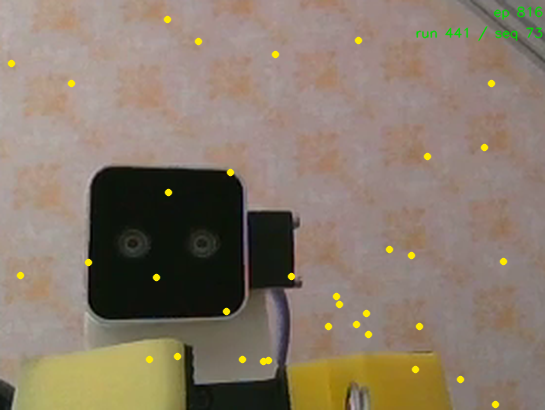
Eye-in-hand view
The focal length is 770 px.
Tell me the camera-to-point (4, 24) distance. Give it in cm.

approximately 84.8 centimetres

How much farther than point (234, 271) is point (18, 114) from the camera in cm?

approximately 60.8 centimetres

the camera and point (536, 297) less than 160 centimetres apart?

yes

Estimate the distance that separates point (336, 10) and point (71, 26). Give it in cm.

approximately 28.5 centimetres

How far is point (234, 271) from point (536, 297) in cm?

approximately 63.2 centimetres

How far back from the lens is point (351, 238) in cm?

approximately 79.5 centimetres

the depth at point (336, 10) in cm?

approximately 84.3 centimetres

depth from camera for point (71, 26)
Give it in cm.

approximately 84.6 centimetres

